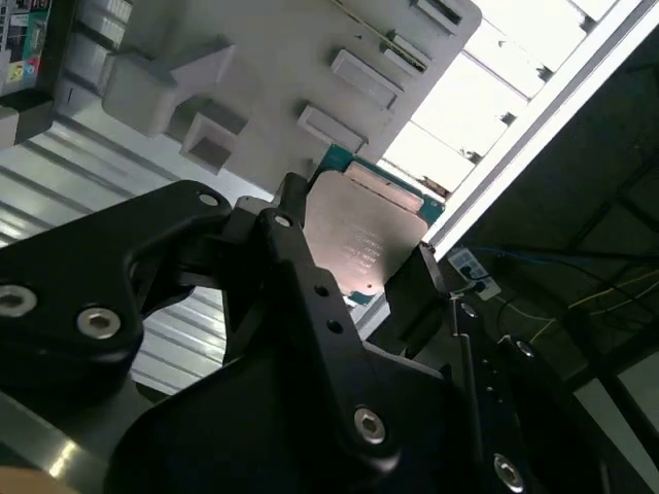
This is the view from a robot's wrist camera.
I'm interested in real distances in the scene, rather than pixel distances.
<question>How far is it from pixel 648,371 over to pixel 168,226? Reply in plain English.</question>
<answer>1.512 m or so.</answer>
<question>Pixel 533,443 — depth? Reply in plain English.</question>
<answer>Estimated at 0.096 m.</answer>
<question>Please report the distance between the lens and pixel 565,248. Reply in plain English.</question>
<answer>That's 1.295 m.</answer>
